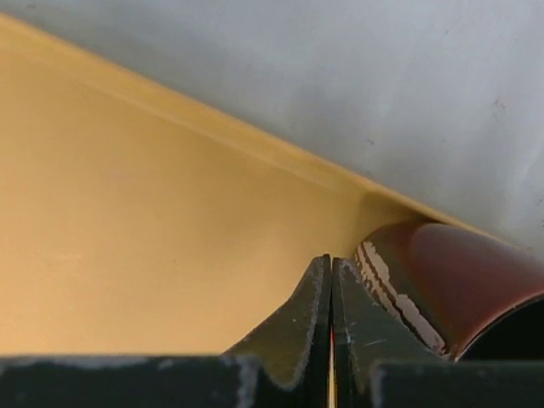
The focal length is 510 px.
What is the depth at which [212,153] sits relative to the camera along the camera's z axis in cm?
17.3

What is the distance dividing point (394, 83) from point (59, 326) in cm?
14.3

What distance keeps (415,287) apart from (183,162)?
0.280ft

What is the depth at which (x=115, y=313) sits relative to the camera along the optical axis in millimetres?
182

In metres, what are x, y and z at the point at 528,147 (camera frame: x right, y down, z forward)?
(0.105, -0.023, 0.198)

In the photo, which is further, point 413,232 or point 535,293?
point 413,232

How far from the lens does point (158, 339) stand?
188 mm

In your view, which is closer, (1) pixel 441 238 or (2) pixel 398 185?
(1) pixel 441 238

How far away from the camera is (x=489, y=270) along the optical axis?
12.3 cm

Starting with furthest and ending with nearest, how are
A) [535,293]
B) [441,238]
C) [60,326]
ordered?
[60,326] → [441,238] → [535,293]

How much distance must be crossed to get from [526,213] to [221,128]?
13.2 cm

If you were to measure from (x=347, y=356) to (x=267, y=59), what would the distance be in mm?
118

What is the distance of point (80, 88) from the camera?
6.35 inches

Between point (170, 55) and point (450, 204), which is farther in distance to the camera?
point (450, 204)

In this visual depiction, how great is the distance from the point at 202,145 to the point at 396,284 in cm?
7.8

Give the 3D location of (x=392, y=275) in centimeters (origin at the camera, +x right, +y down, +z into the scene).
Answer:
(3.5, 2.1, 14.6)

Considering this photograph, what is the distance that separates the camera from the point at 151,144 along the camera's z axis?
169mm

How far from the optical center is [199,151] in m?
0.17

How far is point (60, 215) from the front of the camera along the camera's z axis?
0.559 feet

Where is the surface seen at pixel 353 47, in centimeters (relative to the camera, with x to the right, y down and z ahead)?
(2.8, -5.4, 17.5)

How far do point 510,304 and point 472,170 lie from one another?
0.329 feet

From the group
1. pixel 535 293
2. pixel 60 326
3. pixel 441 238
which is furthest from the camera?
pixel 60 326

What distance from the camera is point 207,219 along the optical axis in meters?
0.18
